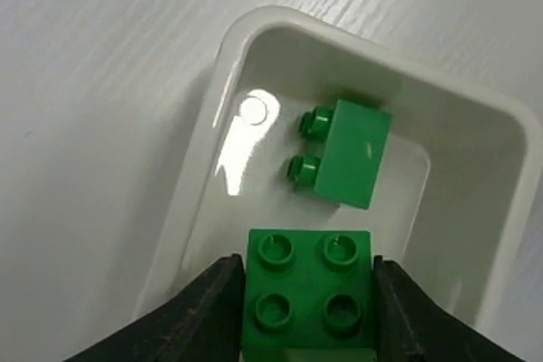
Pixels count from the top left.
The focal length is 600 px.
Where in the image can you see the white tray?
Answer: (511,135)
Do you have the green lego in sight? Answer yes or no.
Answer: Yes.
